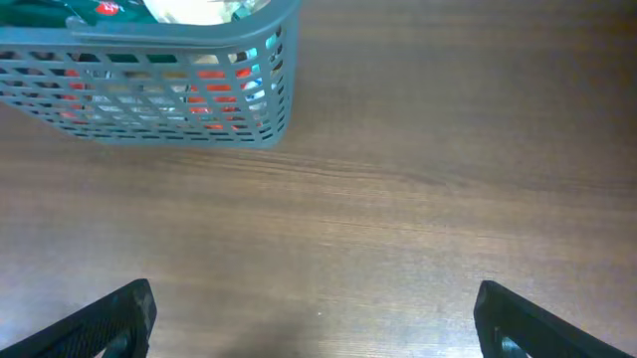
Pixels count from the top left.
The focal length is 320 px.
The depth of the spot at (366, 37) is 58.7 centimetres.
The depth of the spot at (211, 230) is 46.8 centimetres.
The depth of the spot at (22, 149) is 52.5 centimetres.
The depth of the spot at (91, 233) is 47.2 centimetres.
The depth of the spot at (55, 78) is 30.9 centimetres.
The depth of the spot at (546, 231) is 45.3 centimetres.
